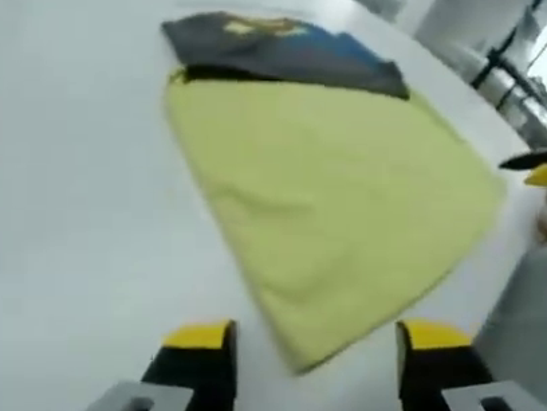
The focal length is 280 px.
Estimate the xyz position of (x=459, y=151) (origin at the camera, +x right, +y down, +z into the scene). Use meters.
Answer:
(0.242, -0.073, 0.314)

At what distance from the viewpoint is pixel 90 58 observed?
224 mm

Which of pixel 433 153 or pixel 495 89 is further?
pixel 495 89

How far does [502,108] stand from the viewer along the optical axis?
1.502 metres

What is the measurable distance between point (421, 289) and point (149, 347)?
0.551 ft

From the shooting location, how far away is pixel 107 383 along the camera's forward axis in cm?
9.3

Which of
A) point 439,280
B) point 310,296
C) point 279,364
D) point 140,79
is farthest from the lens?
point 140,79

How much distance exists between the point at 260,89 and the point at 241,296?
192 mm

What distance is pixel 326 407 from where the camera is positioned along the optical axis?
11.2 cm

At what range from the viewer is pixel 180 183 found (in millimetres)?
169

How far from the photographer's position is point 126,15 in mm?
304

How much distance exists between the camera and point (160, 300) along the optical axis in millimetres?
125

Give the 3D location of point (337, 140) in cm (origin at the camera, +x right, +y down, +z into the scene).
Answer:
(5.4, -5.7, 23.9)

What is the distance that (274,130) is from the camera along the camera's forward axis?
0.222 meters

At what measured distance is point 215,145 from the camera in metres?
0.195

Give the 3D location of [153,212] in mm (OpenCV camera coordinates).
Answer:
(-68, 4, 152)

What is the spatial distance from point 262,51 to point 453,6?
490.6 cm

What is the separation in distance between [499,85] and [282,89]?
2.172m

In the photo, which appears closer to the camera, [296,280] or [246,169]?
[296,280]

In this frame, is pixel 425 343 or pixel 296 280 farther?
pixel 296 280

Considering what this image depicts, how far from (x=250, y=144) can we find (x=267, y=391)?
0.160 metres

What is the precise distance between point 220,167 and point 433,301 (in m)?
0.171

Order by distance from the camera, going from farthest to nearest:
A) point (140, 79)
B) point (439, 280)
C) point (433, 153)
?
point (433, 153)
point (140, 79)
point (439, 280)
